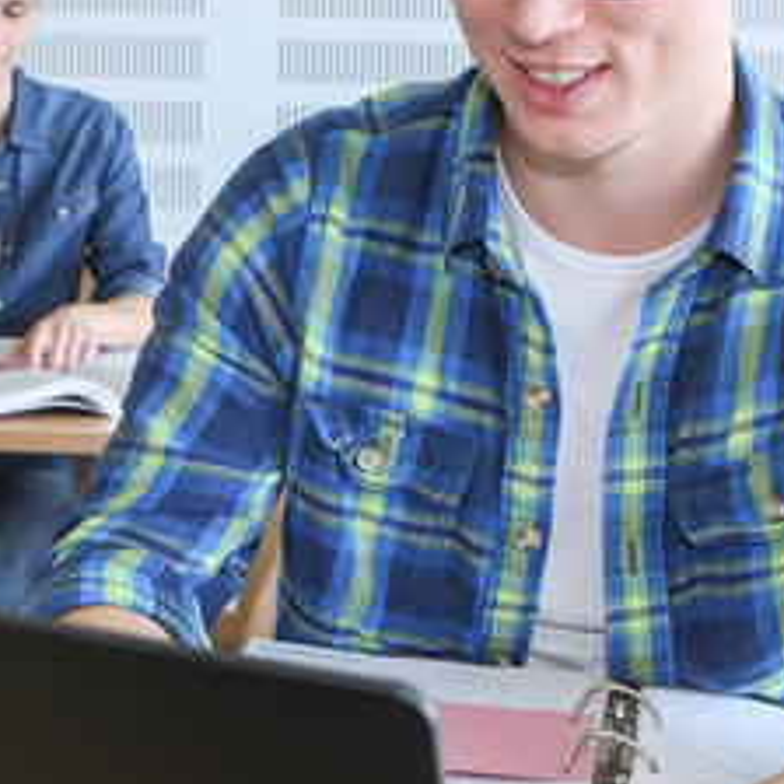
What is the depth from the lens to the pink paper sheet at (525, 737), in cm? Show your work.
Edge pixels: (439, 738), (589, 750)
Physical span parallel to the image plane ≈ 8.6 cm
Apparent span = √((589 − 439)² + (750 − 738)²) = 150 px
Focal length ≈ 1640 px
Distance = focal length × physical span ÷ apparent span = 1640 × 8.6 ÷ 150 = 94.0 cm
